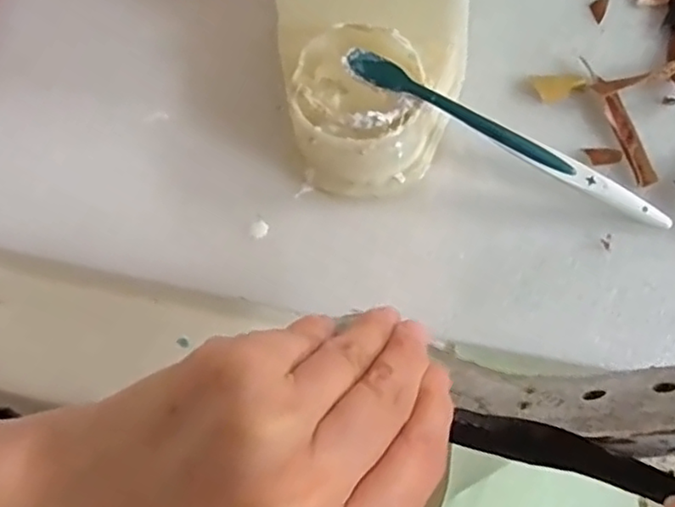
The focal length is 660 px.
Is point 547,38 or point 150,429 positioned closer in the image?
point 150,429

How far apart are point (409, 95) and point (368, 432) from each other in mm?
207

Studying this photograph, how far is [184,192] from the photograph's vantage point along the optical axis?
1.226 feet

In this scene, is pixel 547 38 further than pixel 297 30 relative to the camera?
Yes

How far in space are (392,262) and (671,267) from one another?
0.147m

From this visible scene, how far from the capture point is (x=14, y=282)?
0.355 m

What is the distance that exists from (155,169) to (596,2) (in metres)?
0.292

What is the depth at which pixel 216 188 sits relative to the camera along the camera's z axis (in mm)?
373

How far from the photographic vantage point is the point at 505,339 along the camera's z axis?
1.044 ft

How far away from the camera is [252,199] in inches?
14.45

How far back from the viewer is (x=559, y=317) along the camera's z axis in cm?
32.1

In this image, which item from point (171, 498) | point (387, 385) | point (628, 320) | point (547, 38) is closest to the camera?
point (171, 498)

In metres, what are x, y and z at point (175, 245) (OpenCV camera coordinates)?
(-0.080, -0.004, 0.359)

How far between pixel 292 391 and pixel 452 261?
0.187 meters

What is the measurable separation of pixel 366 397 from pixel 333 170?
188 millimetres

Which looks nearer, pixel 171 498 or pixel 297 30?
pixel 171 498

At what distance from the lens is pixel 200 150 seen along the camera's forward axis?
15.31 inches

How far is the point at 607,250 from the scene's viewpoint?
33.0 centimetres

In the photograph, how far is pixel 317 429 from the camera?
15.8cm

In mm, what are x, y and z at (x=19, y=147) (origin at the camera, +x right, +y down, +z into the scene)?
(-163, -56, 385)

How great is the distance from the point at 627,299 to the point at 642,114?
0.402ft

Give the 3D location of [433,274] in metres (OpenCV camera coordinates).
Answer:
(0.050, 0.011, 0.331)

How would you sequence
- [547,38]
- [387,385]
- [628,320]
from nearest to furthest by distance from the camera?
[387,385] → [628,320] → [547,38]
